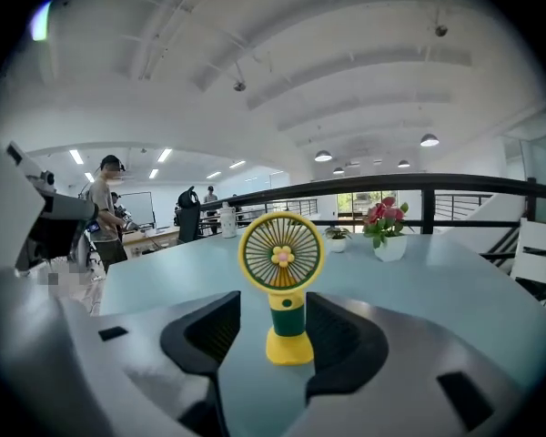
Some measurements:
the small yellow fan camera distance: 126 mm
